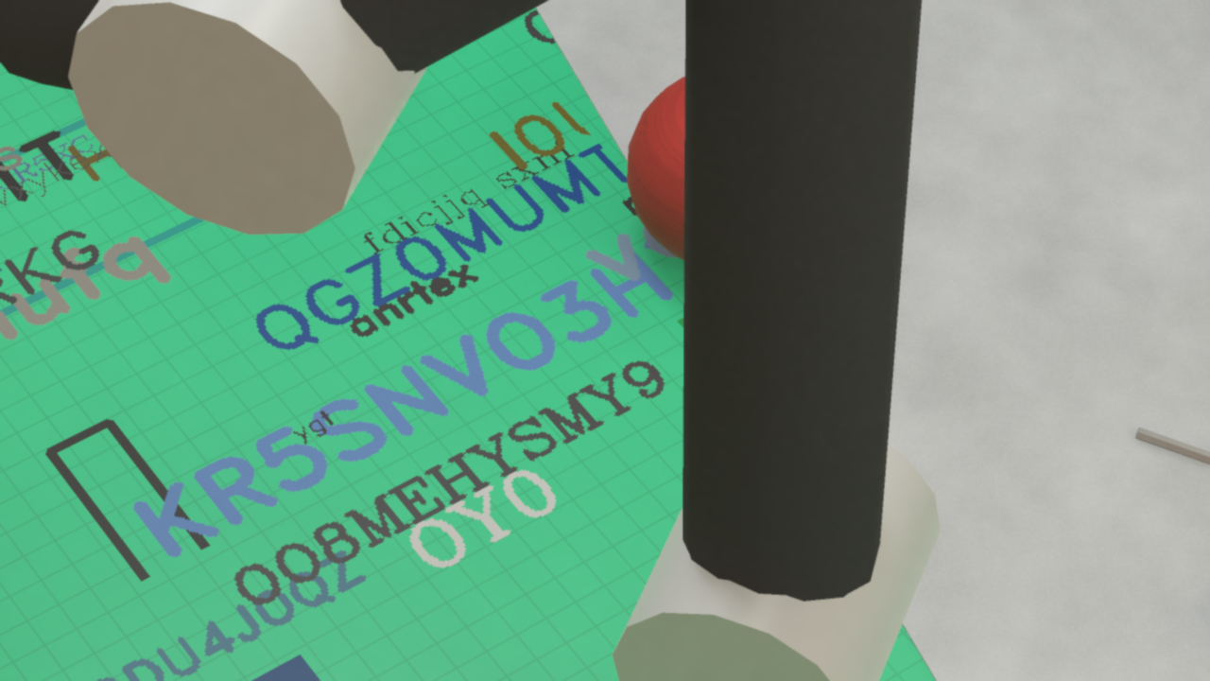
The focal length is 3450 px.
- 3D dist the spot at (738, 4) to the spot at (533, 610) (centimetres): 39
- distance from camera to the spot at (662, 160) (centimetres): 115
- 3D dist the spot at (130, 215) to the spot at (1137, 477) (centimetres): 36
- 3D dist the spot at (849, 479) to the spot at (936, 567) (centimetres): 25
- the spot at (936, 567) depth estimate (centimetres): 111
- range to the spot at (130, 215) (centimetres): 120
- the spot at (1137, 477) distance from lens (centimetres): 113
